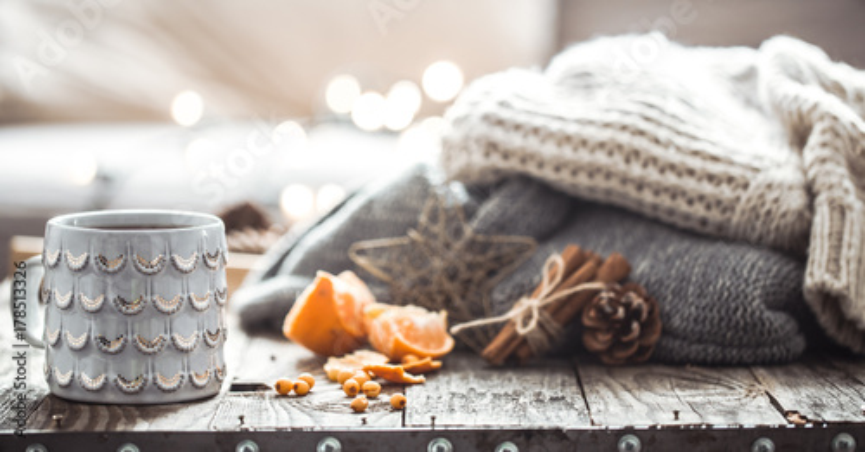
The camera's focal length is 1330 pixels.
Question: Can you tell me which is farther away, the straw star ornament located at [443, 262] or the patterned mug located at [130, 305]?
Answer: straw star ornament

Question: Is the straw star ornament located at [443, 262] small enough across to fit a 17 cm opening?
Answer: Yes

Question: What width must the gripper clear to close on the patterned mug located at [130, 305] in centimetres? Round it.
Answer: 9

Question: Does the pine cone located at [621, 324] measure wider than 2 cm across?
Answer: Yes

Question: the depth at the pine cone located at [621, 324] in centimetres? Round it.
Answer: 68

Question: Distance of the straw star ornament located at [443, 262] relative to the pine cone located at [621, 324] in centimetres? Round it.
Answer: 11

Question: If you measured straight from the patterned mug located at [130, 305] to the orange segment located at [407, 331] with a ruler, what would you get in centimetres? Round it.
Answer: 15

